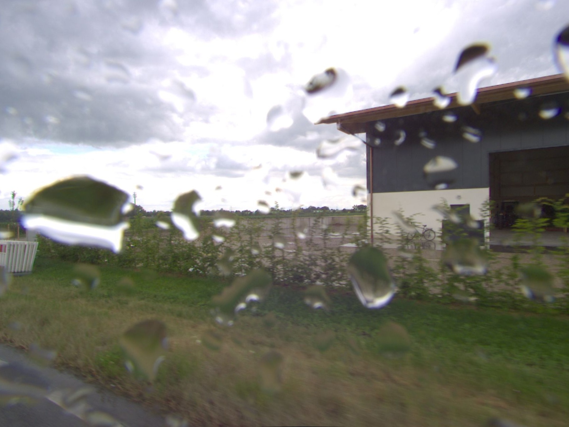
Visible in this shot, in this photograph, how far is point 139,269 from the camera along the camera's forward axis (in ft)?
37.9

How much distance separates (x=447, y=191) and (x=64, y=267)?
1997 centimetres

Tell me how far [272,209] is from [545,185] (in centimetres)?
3886

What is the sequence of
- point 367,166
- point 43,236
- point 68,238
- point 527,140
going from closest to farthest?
point 68,238 < point 43,236 < point 527,140 < point 367,166

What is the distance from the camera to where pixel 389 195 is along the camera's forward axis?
23.2 metres

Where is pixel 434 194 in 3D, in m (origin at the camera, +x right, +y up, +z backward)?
(9.45, 1.14, -21.51)

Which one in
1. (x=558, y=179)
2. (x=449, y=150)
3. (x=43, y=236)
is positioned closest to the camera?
(x=43, y=236)

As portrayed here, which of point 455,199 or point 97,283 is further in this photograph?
point 455,199

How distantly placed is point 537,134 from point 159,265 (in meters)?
20.0

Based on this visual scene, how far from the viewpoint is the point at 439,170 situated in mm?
21320

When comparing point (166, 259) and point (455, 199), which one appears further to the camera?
point (455, 199)

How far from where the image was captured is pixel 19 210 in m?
24.3

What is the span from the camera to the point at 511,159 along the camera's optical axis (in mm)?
37360

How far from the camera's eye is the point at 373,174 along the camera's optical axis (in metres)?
23.8

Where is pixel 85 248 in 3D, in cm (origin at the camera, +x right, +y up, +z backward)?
(-754, -128, -1364)

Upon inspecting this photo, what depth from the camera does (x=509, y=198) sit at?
37230 mm

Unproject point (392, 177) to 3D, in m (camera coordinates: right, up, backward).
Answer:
(7.21, 2.32, -23.05)

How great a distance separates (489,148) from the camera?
1979cm

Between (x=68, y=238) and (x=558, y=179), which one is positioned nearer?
(x=68, y=238)

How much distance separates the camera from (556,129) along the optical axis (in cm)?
1798

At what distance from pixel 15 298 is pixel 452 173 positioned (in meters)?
21.2

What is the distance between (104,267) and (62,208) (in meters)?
4.52

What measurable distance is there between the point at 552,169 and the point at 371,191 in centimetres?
2505
